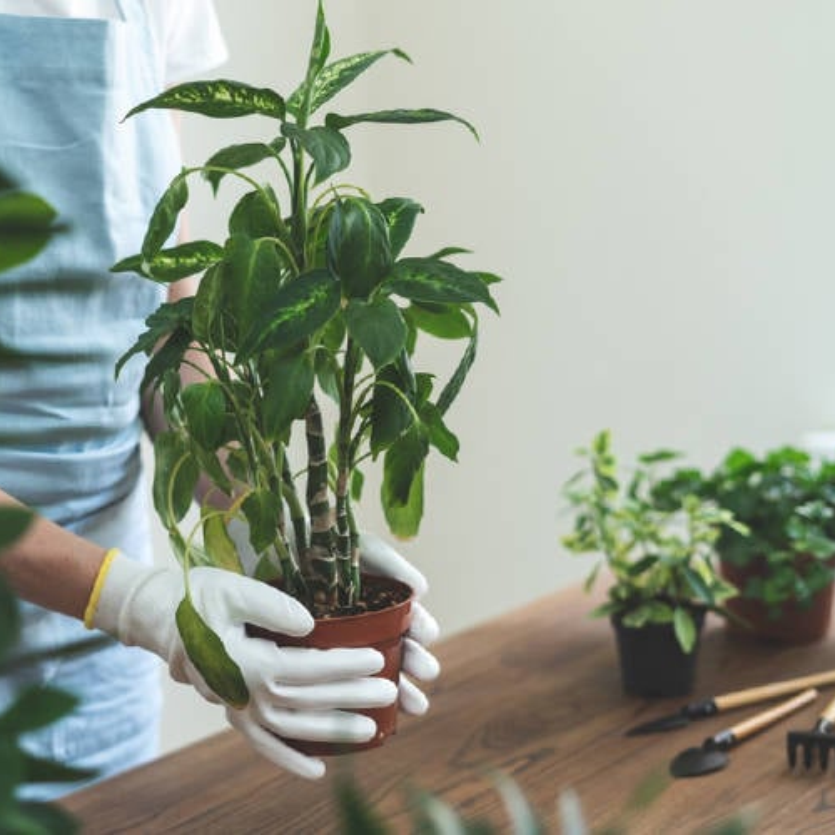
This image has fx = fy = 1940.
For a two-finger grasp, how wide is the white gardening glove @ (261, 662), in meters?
0.095 meters
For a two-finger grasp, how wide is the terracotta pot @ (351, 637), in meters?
0.128 meters
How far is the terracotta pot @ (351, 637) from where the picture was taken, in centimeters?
135.8 centimeters
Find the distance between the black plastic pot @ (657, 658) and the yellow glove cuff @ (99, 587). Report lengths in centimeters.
46.4 centimeters
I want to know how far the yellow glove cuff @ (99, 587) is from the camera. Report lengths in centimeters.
150.4 centimeters
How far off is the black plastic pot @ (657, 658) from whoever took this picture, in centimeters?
159.4 centimeters
